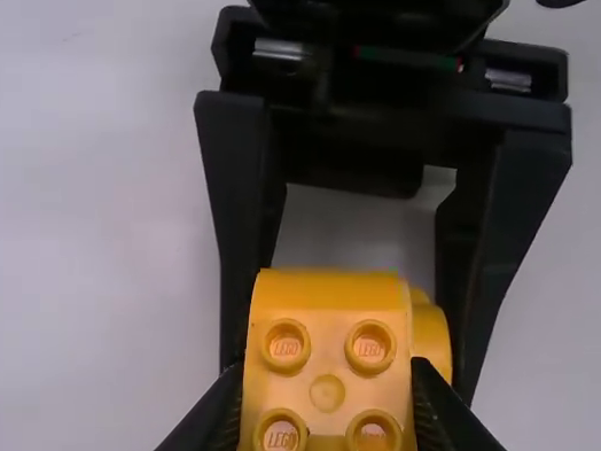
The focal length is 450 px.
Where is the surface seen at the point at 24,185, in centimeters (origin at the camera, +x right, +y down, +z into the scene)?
(-11.8, -1.7, 19.6)

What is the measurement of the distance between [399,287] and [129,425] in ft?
0.327

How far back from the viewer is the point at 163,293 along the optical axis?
0.543 ft

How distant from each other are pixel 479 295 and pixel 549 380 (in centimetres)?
5.3

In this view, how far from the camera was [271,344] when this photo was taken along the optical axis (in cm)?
8.9

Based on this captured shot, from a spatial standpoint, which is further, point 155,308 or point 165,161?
point 165,161

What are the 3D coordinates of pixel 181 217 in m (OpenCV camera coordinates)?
(-0.048, -0.003, 0.184)

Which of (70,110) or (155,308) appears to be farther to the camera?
(70,110)

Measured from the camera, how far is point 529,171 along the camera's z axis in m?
0.112

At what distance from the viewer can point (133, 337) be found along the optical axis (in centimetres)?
15.7

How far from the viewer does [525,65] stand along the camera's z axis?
0.401 feet

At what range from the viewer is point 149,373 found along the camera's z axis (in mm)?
149

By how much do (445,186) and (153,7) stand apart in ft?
0.673

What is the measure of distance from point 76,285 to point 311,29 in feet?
0.414

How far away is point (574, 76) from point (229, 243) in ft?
0.690

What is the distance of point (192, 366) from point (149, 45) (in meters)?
0.182

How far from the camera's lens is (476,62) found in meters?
0.121

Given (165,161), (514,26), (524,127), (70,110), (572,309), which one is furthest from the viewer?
(514,26)

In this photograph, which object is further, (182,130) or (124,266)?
(182,130)

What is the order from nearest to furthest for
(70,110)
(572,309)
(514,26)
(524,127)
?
(524,127), (572,309), (70,110), (514,26)

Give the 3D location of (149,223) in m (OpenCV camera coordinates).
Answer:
(-0.060, -0.001, 0.183)

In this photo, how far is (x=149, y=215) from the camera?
18.5 cm

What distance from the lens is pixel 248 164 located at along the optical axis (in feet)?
0.395
